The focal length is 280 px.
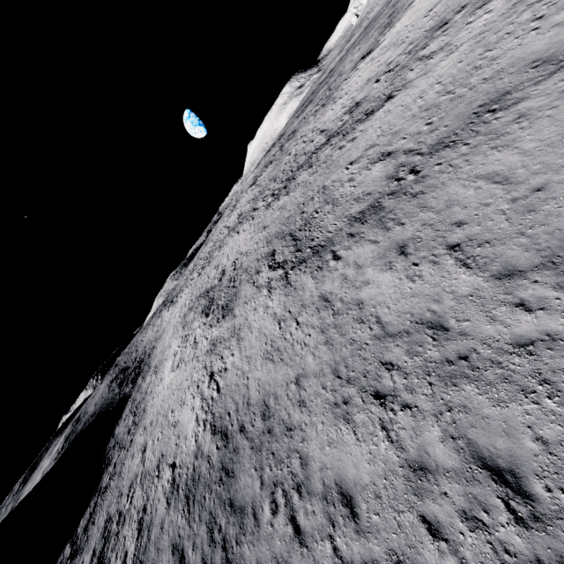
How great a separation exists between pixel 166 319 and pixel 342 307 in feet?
187

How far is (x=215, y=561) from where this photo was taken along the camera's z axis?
1051 centimetres

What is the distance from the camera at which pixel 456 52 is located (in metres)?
17.0

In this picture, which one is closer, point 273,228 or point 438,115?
point 438,115

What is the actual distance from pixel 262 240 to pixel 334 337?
61.1 ft

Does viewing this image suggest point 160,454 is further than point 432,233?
Yes

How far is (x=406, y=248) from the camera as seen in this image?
1177 cm

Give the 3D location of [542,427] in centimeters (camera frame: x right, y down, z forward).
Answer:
(548, 307, 594)

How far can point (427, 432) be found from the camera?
7516 mm

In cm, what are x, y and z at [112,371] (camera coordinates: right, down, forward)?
(-4775, 2518, 7938)

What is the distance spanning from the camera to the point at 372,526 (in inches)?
287

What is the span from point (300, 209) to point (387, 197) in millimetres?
10817

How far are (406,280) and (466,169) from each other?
535cm

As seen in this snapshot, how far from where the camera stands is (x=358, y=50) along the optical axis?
151 feet

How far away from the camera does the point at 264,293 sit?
67.7 feet

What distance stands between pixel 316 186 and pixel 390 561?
76.2ft

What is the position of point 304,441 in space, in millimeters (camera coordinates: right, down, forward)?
(830, 5907, 10414)

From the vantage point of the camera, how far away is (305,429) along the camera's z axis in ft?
35.1

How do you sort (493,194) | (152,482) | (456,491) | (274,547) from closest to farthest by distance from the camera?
(456,491) < (274,547) < (493,194) < (152,482)

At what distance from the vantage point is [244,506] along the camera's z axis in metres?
10.9

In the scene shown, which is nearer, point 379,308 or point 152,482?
point 379,308

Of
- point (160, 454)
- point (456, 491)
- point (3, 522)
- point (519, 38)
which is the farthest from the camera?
point (3, 522)

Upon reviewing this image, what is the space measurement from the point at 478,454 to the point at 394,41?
3651 cm
